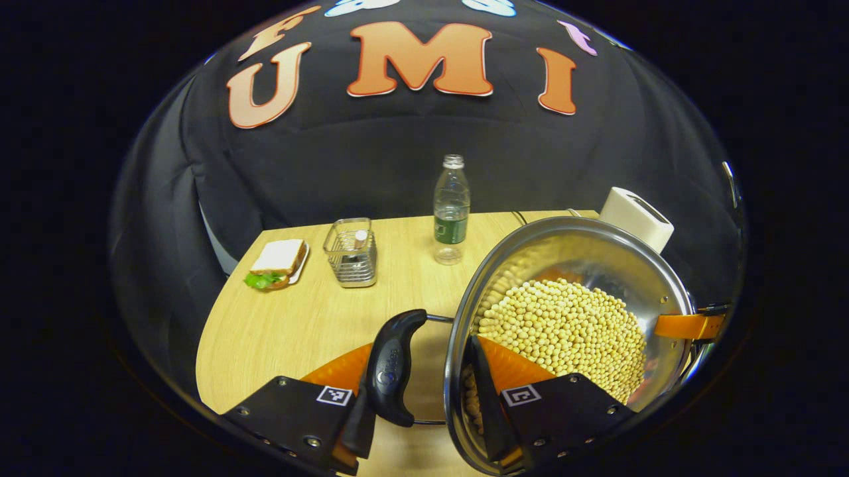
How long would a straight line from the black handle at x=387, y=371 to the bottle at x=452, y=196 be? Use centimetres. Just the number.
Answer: 29.2
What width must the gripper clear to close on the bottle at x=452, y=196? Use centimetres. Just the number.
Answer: 5.9
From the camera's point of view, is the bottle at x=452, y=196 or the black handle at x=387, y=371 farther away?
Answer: bottle
